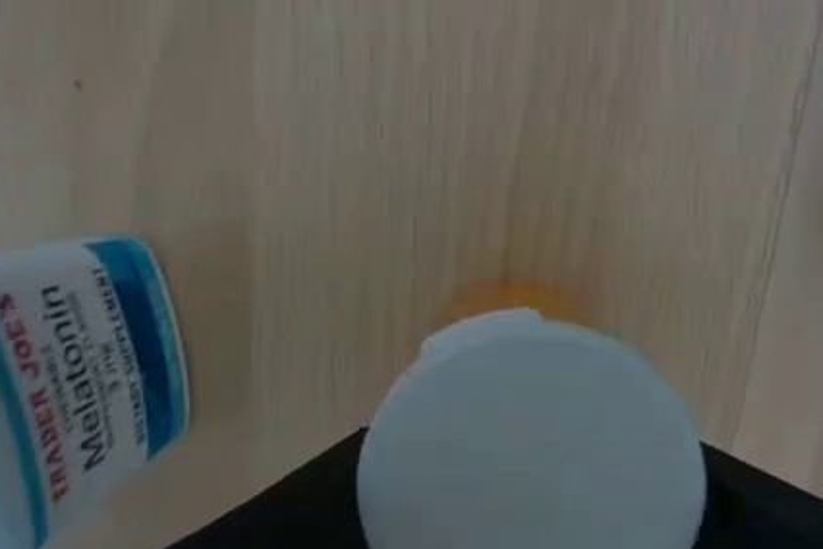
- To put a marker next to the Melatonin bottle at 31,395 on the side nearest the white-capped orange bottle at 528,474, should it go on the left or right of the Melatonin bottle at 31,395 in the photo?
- right
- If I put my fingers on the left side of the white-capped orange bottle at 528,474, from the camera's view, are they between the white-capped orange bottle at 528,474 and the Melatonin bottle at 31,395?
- yes
